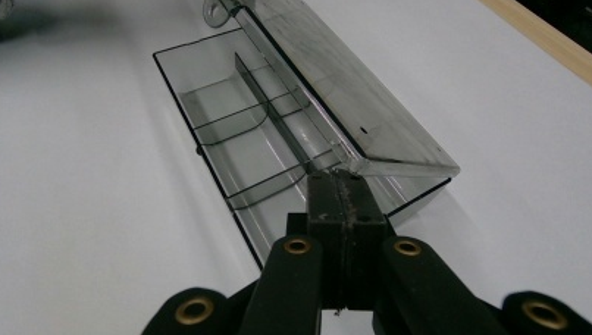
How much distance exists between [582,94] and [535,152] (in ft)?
0.324

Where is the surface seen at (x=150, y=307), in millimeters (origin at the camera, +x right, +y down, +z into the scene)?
(-85, 82, 186)

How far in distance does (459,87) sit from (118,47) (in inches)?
12.55

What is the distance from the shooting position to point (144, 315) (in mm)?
183

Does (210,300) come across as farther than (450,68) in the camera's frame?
No

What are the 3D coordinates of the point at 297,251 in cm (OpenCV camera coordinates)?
(0.0, 1.8, 6.8)

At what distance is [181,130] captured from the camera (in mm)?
253

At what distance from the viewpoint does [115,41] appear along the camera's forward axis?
303 millimetres

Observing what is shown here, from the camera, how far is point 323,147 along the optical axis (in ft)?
0.813

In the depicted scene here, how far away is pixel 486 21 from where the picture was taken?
34.7 centimetres

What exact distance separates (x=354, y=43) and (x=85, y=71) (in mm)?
248

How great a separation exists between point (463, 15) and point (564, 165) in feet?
0.641

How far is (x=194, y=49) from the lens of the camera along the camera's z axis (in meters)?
0.240

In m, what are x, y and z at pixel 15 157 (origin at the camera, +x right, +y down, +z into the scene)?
(-0.204, -0.007, 0.234)

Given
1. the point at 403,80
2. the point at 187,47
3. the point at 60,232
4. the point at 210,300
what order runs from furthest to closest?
1. the point at 403,80
2. the point at 187,47
3. the point at 60,232
4. the point at 210,300

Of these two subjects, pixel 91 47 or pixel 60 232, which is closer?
pixel 60 232

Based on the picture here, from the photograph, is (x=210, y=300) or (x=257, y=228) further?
(x=257, y=228)

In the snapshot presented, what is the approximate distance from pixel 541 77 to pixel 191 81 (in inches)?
12.93

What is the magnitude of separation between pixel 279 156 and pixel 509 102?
21.7 centimetres

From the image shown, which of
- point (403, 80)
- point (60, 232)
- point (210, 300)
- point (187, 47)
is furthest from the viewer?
point (403, 80)

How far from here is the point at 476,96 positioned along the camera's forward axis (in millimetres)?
288

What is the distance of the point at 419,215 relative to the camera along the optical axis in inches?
8.81

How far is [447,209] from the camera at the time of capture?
227 millimetres
